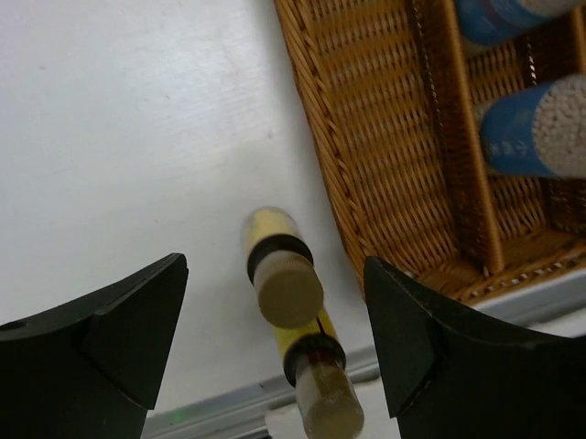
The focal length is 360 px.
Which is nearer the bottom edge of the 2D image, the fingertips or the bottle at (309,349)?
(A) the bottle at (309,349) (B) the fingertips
(A) the bottle at (309,349)
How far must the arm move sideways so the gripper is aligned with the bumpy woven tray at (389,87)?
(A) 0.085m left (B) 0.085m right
(B) 0.085m right
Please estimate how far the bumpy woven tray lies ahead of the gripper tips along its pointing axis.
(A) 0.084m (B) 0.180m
(B) 0.180m
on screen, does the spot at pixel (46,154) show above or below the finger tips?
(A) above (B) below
(A) above
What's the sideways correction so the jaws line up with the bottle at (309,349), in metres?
0.018m right
